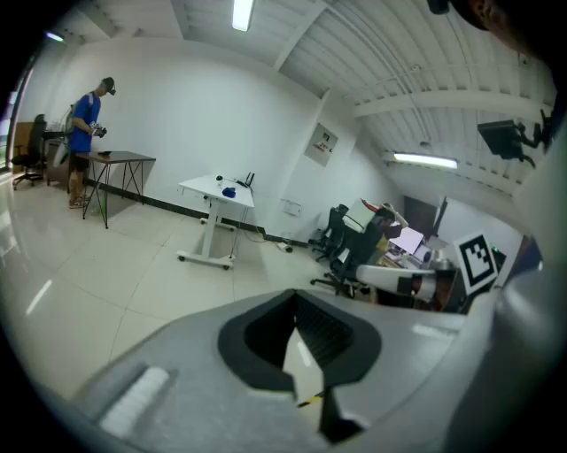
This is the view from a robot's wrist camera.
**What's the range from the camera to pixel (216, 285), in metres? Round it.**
Estimated at 1.03 metres.

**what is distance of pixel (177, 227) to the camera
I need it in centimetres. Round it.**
Approximately 143 centimetres.

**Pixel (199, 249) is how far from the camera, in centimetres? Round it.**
The depth is 132 centimetres.

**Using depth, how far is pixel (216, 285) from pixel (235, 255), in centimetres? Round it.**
Estimated: 52 centimetres.

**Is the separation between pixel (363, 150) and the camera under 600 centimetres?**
yes

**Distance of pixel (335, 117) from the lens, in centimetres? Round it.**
176 centimetres or so.

